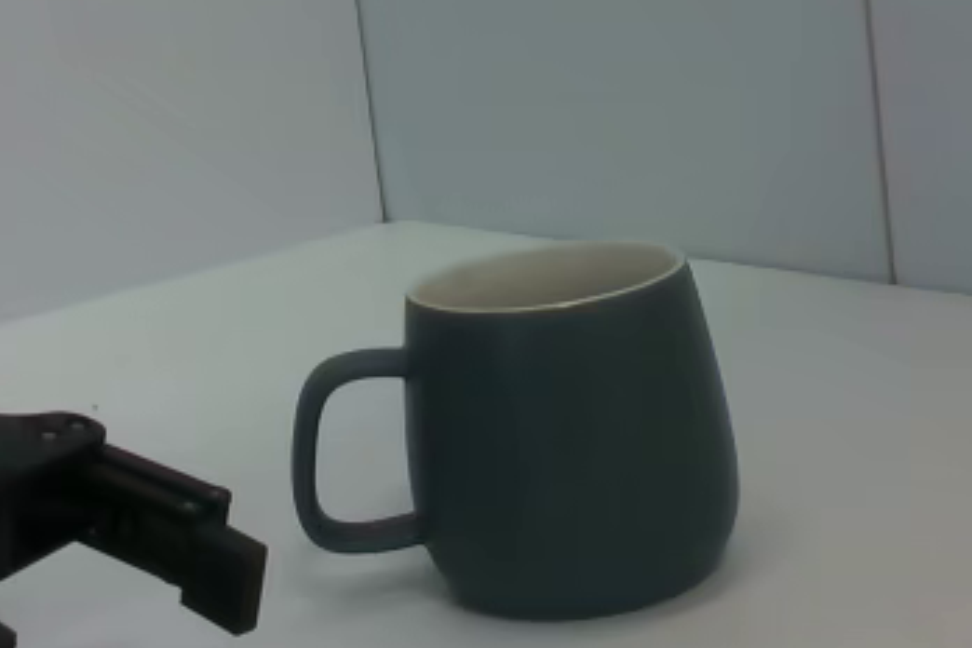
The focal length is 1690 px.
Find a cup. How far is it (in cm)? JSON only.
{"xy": [571, 439], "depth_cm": 46.4}
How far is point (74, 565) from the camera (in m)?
0.564
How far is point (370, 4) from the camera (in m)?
1.027
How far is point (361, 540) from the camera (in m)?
0.506
